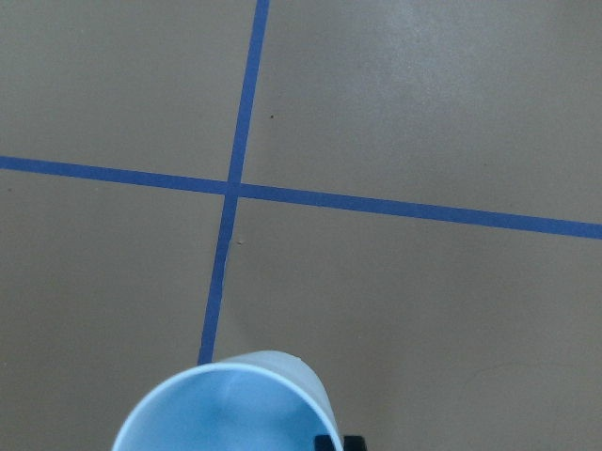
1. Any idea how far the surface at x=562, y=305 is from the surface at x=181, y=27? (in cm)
Measured point to point, the surface at x=562, y=305 and the surface at x=181, y=27 are 33.9 centimetres apart.
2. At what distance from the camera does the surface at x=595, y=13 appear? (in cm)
In this image, the depth of the surface at x=595, y=13 is roughly 30.3 centimetres.
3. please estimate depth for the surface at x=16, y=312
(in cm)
The range from the camera to the surface at x=16, y=312 is 32.4 centimetres.
